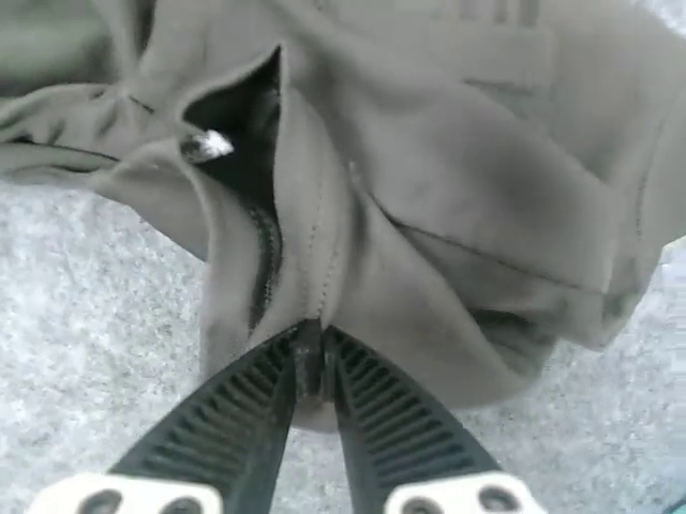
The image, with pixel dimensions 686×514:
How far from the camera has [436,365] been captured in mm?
143

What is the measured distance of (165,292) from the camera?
0.14 m

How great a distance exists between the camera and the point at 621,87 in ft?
0.46

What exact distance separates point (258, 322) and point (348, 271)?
0.03 metres

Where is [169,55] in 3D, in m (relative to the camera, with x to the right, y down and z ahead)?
(-0.046, -0.051, 0.122)

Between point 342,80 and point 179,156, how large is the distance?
0.05 m

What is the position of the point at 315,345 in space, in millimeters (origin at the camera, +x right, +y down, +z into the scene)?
(-10, 22, 123)

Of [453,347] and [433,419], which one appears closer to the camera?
[433,419]

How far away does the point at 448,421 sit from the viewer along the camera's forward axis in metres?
0.09

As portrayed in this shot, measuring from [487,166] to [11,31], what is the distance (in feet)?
0.42

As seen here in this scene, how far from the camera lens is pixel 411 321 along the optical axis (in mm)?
139

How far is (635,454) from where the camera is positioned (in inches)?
7.10

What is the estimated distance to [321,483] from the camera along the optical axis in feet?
0.50

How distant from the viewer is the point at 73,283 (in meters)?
0.14

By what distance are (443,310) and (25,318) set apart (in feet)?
0.38

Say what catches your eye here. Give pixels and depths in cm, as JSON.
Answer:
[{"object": "shirt", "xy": [429, 162], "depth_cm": 13.8}]
